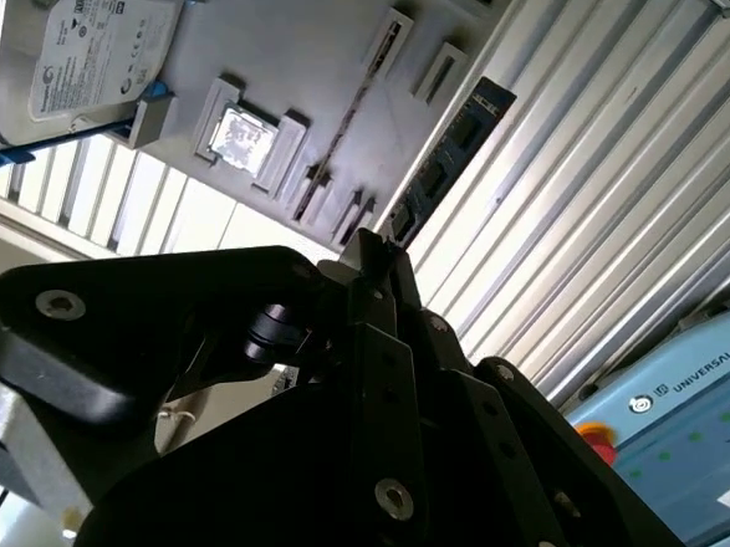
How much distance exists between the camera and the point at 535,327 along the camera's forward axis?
0.391 m

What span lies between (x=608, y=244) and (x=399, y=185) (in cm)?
15.8

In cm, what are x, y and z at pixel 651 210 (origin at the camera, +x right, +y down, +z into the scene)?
(19.8, -4.3, 34.4)

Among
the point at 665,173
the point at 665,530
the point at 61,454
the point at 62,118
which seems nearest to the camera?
the point at 61,454

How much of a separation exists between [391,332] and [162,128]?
0.285 metres

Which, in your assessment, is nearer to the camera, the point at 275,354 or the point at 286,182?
the point at 275,354

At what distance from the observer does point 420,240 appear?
1.189 ft

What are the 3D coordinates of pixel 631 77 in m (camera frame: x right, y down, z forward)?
(0.164, -0.121, 0.307)

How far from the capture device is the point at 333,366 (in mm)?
95

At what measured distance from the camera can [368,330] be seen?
0.096m

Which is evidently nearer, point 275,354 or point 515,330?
point 275,354

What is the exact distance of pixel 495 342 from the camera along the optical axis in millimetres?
399

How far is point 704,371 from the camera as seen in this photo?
1.162ft

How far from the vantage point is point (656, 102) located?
31.3 centimetres

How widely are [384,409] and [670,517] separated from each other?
0.484 meters

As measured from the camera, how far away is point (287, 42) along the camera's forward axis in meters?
0.302

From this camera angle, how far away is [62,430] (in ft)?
0.215

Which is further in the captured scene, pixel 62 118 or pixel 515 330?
pixel 515 330

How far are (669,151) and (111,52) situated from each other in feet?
1.111

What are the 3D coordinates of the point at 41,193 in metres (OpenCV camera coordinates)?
(-0.244, -0.061, 0.363)

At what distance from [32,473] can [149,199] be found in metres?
0.324

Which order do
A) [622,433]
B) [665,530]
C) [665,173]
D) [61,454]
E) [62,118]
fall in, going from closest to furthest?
[61,454]
[665,530]
[62,118]
[665,173]
[622,433]

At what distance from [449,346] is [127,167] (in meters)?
0.316
